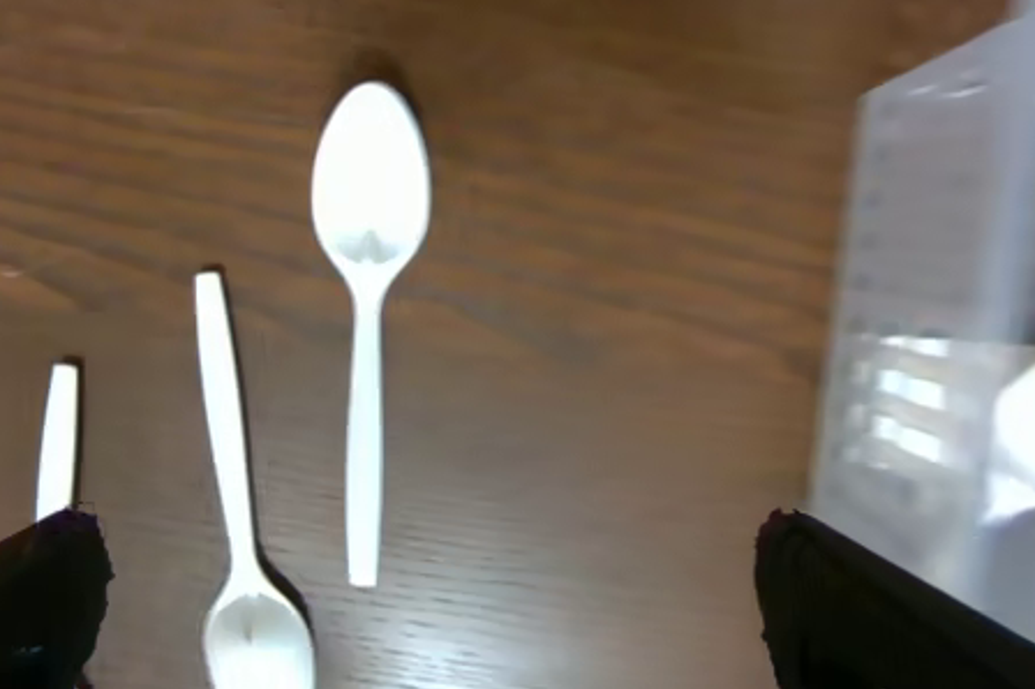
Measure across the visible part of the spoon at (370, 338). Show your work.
True span ≈ 16.9 cm
Edge pixels: (370, 84), (370, 586)
Span in pixels = 586 - 84 = 502 px
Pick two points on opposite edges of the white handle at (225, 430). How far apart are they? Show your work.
True span ≈ 10.3 cm
Edge pixels: (206, 273), (244, 573)
Span in pixels = √((244 - 206)² + (573 - 273)²) = 302 px
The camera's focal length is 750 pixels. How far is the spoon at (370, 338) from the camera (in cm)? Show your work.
Depth = focal length × true span / span in pixels = 750 × 16.9 / 502 = 25.2 cm
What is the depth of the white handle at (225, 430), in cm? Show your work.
Depth = focal length × true span / span in pixels = 750 × 10.3 / 302 = 25.6 cm
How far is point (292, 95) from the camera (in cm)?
24.8
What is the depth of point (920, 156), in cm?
21.2
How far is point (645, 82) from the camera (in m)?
0.247
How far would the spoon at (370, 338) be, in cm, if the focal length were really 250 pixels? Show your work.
Depth = focal length × true span / span in pixels = 250 × 16.9 / 502 = 8.4 cm
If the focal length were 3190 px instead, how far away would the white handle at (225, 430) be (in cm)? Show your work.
Depth = focal length × true span / span in pixels = 3190 × 10.3 / 302 = 108.8 cm
